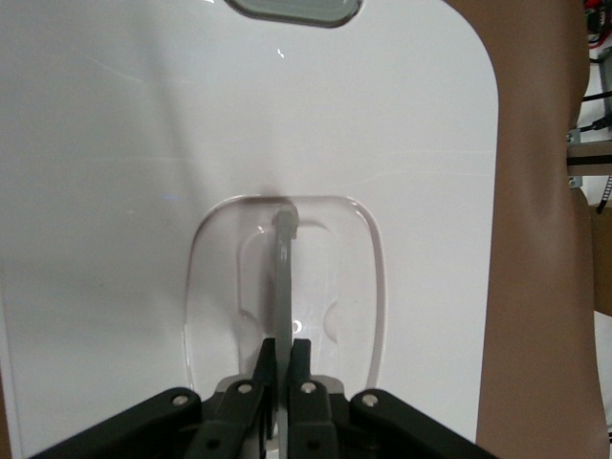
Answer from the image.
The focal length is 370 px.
Q1. Tell me how far it is between the spot at pixel column 159, row 53 and the spot at pixel column 549, row 122.
[a] 37.8 inches
[b] 20.4 inches
A1. b

Q2. Compute the depth of the spot at pixel column 122, row 96 in camera coordinates.
[a] 10.4 inches
[b] 5.2 inches
[c] 20.9 inches
[d] 2.6 inches
A2. b

Q3. the spot at pixel column 279, row 308 further than 7 inches from cam
[a] Yes
[b] No
A3. b

Q4. What's the camera depth reading for the spot at pixel column 273, row 250?
[a] 6.2 inches
[b] 9.1 inches
[c] 13.3 inches
A4. a

Q5. Taking depth into account, what's the distance between the spot at pixel column 223, row 418 and the spot at pixel column 173, row 84?
[a] 4.6 inches
[b] 10.0 inches
[c] 21.7 inches
A5. a

Q6. Which has more distance from the camera: the spot at pixel column 223, row 418 or the spot at pixel column 159, row 53?
[a] the spot at pixel column 159, row 53
[b] the spot at pixel column 223, row 418
A6. a

Q7. Camera-to-spot at pixel column 173, row 84 range?
[a] 3.7 inches
[b] 5.5 inches
A7. b

